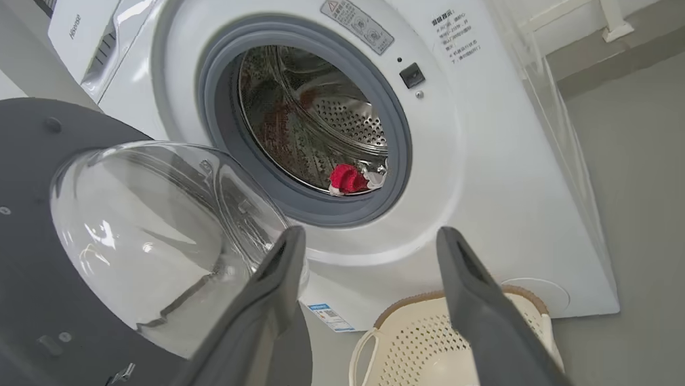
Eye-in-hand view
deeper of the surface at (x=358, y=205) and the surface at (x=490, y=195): The surface at (x=358, y=205)
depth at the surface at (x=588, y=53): 1.009 metres
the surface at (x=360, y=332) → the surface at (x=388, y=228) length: 0.407 metres
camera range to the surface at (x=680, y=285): 0.454 metres
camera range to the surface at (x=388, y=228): 0.551 metres
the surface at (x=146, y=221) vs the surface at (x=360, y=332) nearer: The surface at (x=146, y=221)
